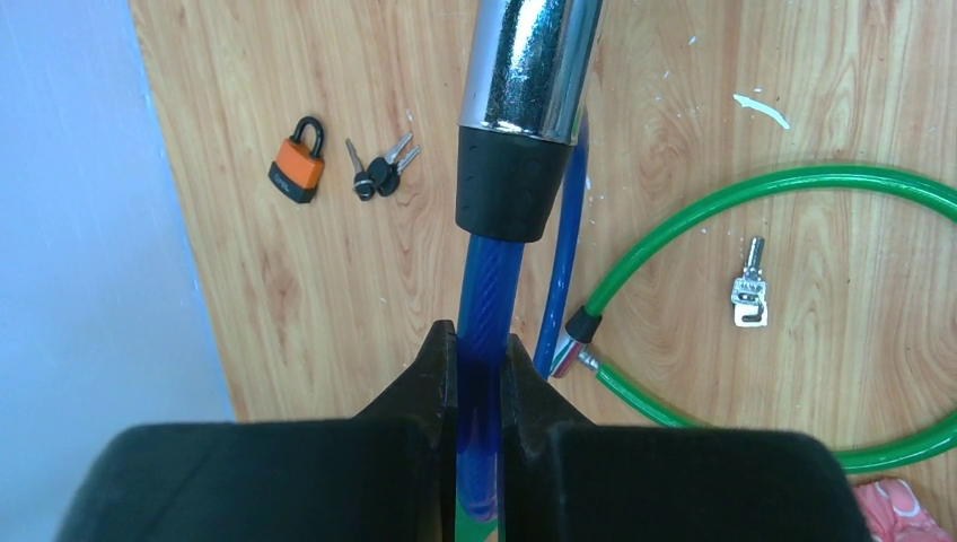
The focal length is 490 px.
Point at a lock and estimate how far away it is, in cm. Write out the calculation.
Location: (297, 166)
Edge pixels: (285, 194), (321, 123)
Size in pixels = sqrt((321 - 285)^2 + (194 - 123)^2) = 80 px
Physical size: about 7.1 cm
Distance = focal length * physical size / size in pixels = 490 * 7.1 / 80 = 43.5 cm
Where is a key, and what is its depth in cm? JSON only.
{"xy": [363, 186], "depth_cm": 40.4}
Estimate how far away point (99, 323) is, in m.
0.51
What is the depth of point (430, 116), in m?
0.37
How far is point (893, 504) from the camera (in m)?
0.27
